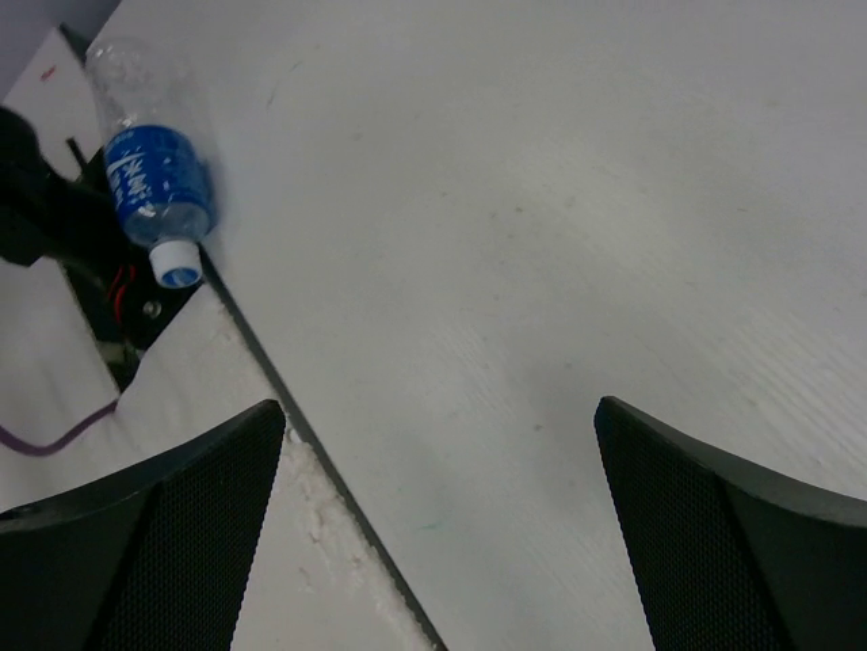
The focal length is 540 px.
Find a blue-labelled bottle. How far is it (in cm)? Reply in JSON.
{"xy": [142, 91], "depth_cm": 44.0}
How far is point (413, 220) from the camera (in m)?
0.332
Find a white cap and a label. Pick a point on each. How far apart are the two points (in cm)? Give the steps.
White cap: pixel (176, 263), depth: about 36.5 cm
Label: pixel (155, 168), depth: about 36.6 cm
Difference across the image: about 6.8 cm
Depth difference = 36.6 - 36.5 = 0.1 cm
Total distance = sqrt(difference across the image^2 + depth difference^2) = sqrt(6.8^2 + 0.1^2) = 6.8 cm
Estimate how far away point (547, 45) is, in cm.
31.1
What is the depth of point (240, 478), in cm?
11.7
